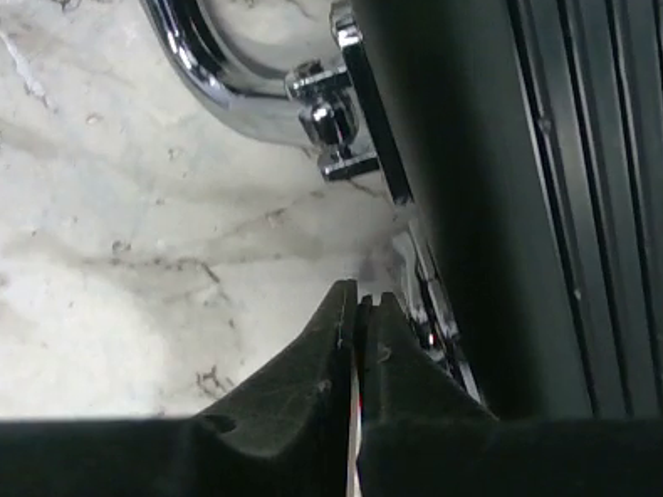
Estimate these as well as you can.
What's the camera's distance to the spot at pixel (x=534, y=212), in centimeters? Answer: 7.8 centimeters
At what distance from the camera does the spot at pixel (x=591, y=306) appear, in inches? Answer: 3.4 inches
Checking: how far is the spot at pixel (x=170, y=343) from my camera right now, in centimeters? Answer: 16.9 centimeters
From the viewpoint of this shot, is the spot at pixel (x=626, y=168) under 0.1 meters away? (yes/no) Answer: yes
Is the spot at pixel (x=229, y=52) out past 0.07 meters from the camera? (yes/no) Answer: yes
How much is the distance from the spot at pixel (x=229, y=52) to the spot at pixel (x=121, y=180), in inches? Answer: 1.5 inches
